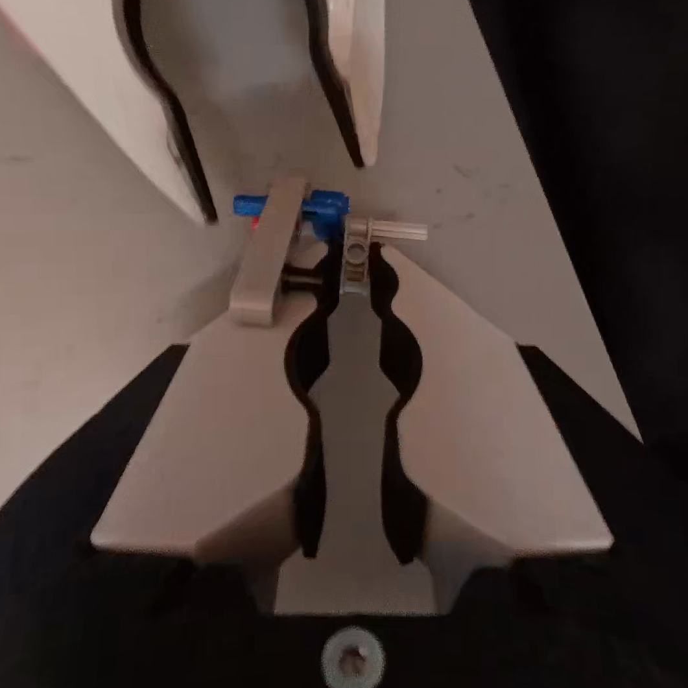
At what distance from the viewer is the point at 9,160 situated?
15.7 cm

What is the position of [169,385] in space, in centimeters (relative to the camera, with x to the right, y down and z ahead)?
(-2.9, 0.6, 8.9)

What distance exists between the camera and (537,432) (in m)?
0.080

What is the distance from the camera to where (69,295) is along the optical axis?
165 mm

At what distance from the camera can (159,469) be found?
7.6cm

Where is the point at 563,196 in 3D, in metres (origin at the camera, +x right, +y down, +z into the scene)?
(0.094, -0.065, 0.216)

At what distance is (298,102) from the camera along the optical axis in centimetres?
18.1

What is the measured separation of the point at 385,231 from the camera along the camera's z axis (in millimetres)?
143

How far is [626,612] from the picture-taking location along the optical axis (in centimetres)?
5.9

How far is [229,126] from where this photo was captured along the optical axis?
17.5 cm

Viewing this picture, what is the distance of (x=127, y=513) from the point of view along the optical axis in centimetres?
7.0

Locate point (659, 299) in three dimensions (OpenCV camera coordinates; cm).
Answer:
(13.3, -2.0, 21.5)
